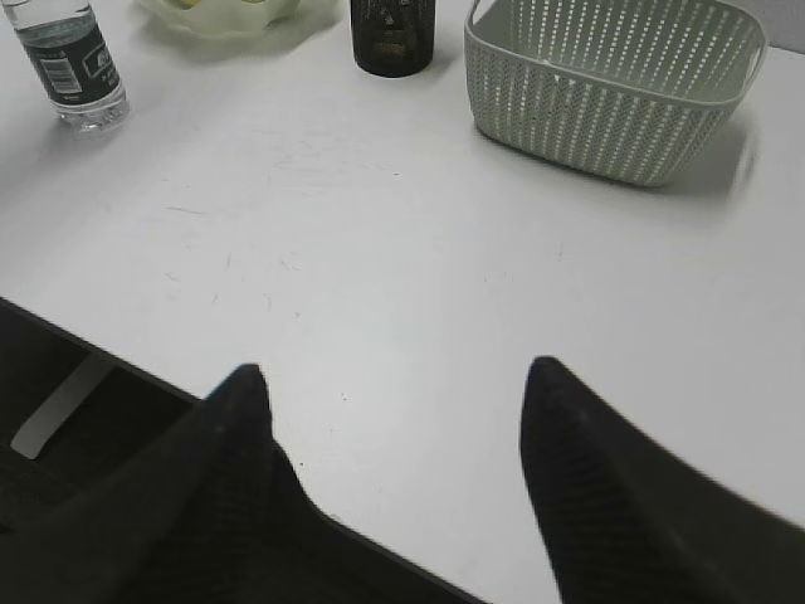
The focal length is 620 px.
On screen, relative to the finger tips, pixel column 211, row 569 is lower.
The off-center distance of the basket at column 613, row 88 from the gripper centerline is 15.0 cm right.
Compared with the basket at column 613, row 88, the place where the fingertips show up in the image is lower.
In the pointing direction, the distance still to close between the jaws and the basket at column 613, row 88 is 32.7 cm.
